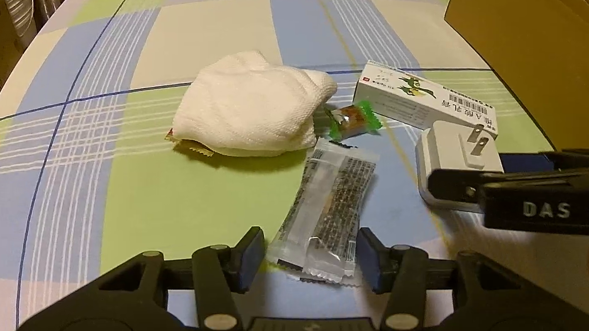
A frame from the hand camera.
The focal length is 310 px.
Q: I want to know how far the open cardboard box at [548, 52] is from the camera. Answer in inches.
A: 9.4 inches
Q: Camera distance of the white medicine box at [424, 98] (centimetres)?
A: 23.6 centimetres
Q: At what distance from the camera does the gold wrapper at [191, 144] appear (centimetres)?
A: 19.5 centimetres
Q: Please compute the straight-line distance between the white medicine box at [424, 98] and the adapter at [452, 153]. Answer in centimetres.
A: 6.0 centimetres
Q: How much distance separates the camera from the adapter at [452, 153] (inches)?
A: 7.7 inches
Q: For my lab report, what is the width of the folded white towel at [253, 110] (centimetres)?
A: 8.8 centimetres
